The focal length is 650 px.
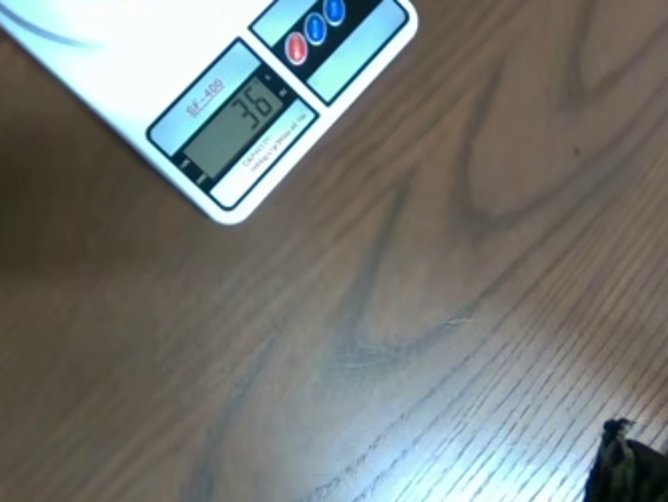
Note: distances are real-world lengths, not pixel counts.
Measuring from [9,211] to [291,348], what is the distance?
0.153 meters

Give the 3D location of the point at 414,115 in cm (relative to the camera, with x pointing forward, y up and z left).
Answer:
(34.9, 7.2, -4.2)

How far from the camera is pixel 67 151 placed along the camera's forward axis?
1.030 ft

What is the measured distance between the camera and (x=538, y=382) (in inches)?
13.59

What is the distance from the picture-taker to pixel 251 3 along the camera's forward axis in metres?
0.316

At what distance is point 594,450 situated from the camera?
13.65 inches

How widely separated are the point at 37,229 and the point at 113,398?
9.0 cm

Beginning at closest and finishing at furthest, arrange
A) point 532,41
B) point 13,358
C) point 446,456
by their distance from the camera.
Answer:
point 13,358 → point 446,456 → point 532,41

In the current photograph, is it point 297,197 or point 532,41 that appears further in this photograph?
point 532,41

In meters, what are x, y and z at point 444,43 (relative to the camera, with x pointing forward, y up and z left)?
(0.357, 0.113, -0.059)

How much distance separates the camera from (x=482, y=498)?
333 mm

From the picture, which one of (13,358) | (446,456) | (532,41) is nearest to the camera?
(13,358)

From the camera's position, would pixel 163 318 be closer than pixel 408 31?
Yes

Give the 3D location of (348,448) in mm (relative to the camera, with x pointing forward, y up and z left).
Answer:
(323, -97, -6)

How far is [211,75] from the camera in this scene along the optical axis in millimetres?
309

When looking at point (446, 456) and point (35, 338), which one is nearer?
point (35, 338)

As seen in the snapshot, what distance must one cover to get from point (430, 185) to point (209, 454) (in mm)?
175

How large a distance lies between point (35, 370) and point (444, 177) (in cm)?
22.6

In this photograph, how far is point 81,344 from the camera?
1.000ft

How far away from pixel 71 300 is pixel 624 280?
0.288m

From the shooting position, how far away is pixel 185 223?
32.1cm

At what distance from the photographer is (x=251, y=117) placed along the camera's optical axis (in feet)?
1.032
